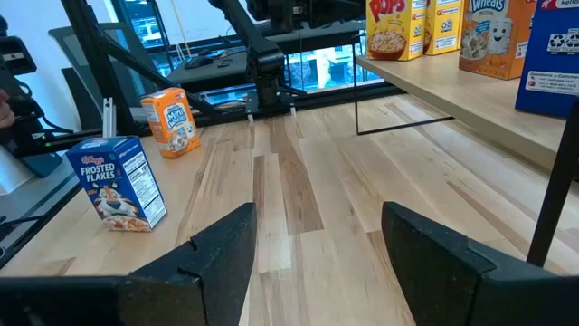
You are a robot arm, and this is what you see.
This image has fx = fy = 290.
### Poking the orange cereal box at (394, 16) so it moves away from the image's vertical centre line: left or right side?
Left

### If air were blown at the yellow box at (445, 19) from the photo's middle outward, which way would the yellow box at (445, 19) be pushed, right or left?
Right

